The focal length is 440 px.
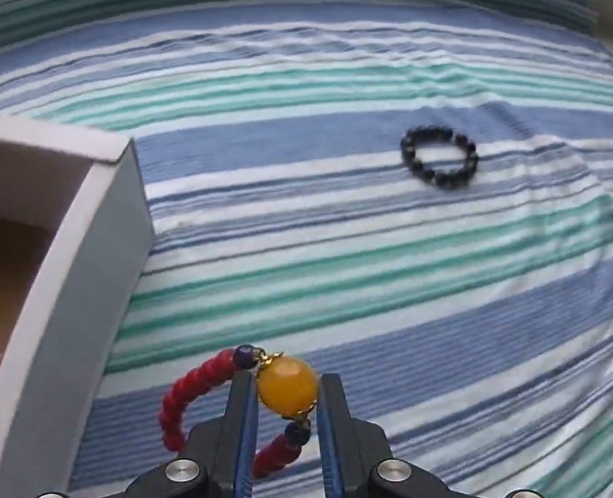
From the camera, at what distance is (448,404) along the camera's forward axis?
0.272 metres

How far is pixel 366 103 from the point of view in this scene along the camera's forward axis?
0.397 metres

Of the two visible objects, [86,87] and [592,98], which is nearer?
[86,87]

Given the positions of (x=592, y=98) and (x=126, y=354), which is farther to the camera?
(x=592, y=98)

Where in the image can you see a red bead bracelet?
(187,393)

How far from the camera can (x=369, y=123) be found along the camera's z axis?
0.383m

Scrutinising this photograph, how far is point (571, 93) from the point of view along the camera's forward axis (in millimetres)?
494

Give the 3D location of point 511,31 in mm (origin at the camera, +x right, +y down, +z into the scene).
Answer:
(302, -321, 538)

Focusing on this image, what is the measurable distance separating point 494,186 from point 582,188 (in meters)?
0.119

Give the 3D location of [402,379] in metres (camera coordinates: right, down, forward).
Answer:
(0.064, 0.085, 0.276)

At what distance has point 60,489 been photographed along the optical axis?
0.195 meters

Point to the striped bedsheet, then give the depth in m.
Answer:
(430, 259), 0.324 m

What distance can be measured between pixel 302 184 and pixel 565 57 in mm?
519

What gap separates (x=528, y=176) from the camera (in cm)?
38.6

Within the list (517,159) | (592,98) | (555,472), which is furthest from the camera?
(592,98)

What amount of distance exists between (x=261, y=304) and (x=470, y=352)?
15.1cm

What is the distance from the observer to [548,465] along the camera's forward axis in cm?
25.6

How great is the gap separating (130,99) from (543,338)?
40.4 cm

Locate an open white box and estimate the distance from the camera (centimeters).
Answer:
[117,259], 23.4 centimeters

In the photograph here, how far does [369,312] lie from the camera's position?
0.295m

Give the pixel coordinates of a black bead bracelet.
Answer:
(440, 158)
